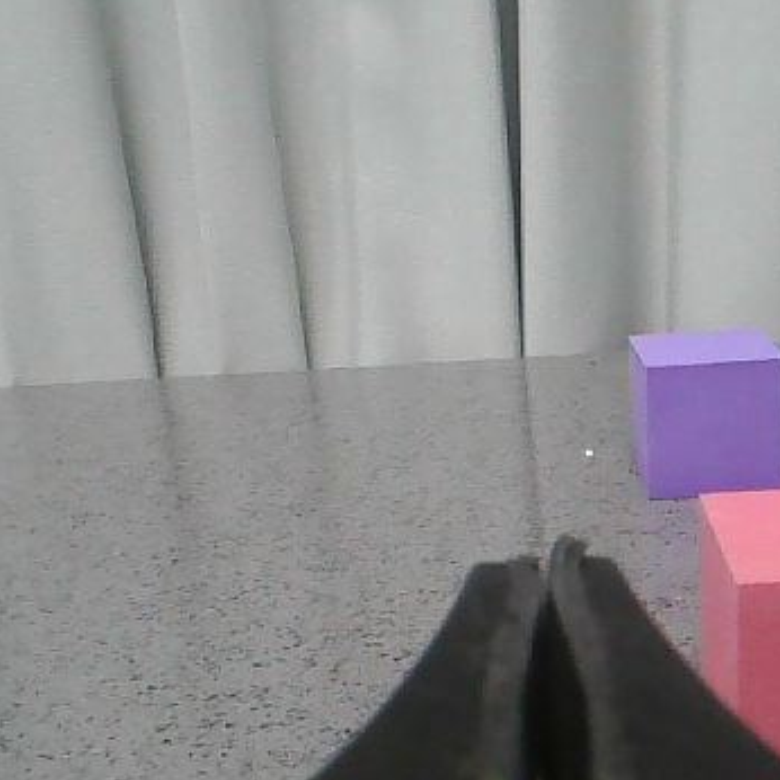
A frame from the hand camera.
**Question:** Which way must you shift to be aligned with the purple cube: left or right?
**Answer:** right

**Question:** Is the purple cube still farther away than 24 centimetres along the line the tool tip is pointing?
**Answer:** yep

